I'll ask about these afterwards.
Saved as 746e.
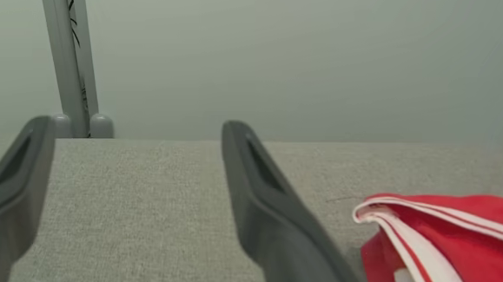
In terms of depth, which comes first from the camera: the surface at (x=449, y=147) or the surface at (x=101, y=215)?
the surface at (x=101, y=215)

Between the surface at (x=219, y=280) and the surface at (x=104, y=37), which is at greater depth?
the surface at (x=104, y=37)

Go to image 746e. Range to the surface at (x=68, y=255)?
0.267 m

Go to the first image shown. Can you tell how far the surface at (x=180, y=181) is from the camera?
0.355 m

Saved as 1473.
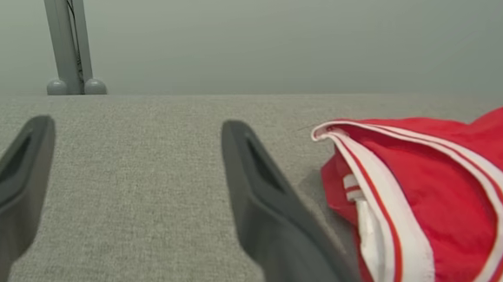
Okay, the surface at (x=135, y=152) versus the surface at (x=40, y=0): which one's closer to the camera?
the surface at (x=135, y=152)

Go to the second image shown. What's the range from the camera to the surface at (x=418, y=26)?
0.726 m

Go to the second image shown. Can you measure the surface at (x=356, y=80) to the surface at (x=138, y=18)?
0.380 m

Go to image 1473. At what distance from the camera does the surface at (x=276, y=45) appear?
0.718 m

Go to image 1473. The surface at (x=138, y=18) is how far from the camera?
0.663 m

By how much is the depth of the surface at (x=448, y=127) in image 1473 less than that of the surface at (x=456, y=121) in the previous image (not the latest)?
0.442 m

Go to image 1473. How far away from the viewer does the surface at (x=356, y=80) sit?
0.771 m

